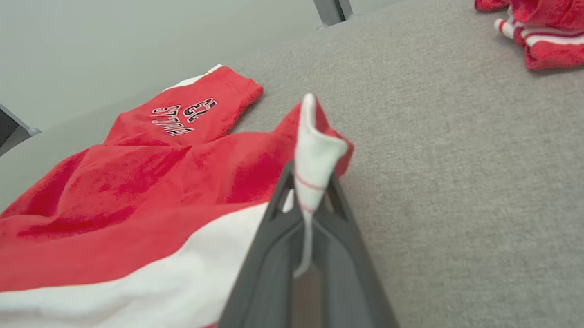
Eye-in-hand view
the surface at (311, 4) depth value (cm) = 64.2
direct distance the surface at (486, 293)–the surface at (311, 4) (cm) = 62.5
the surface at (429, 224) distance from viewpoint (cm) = 16.3
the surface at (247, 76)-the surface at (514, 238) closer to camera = surface at (514, 238)
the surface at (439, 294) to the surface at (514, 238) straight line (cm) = 4.1
